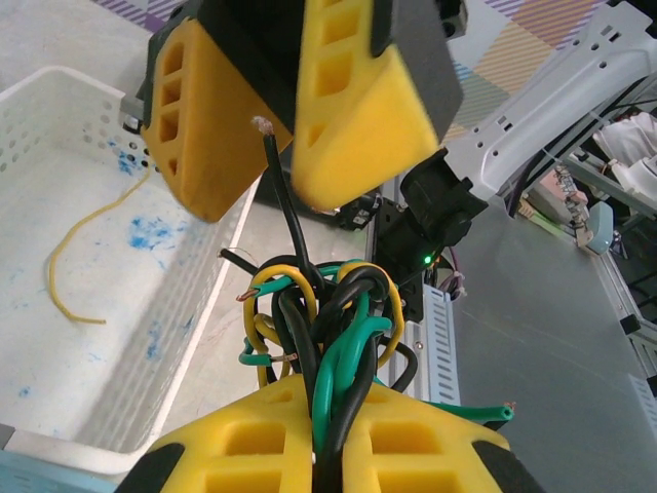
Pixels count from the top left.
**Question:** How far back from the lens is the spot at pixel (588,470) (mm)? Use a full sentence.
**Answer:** The spot at pixel (588,470) is at a depth of 456 mm.

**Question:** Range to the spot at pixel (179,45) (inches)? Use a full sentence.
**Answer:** The spot at pixel (179,45) lies at roughly 5.2 in from the camera.

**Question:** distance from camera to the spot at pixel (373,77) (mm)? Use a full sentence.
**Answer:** From the viewpoint of this photo, the spot at pixel (373,77) is 86 mm away.

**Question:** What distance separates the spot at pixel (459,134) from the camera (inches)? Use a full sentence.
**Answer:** Looking through the camera, the spot at pixel (459,134) is about 29.4 in away.

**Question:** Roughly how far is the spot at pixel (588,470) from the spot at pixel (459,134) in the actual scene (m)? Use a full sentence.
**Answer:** In the real scene, the spot at pixel (588,470) and the spot at pixel (459,134) are separated by 0.552 m, point to point.

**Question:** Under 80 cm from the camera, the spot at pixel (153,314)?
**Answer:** Yes

